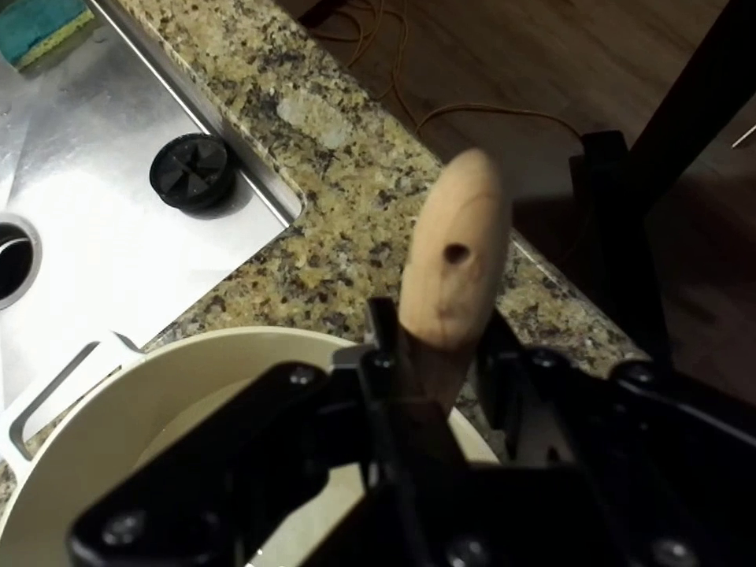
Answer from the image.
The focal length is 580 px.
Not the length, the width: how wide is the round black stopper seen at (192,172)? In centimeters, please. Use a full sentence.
From the image, the width of the round black stopper seen at (192,172) is estimated at 8.8 cm.
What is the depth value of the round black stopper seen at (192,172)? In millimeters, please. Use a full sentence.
The distance from the camera to the round black stopper seen at (192,172) is 576 mm.
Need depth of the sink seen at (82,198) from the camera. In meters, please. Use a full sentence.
Along the camera's viewing axis, the sink seen at (82,198) is 0.625 m out.
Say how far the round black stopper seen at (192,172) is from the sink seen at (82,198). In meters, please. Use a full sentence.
The 3D distance between the round black stopper seen at (192,172) and the sink seen at (82,198) comes to 0.141 m.
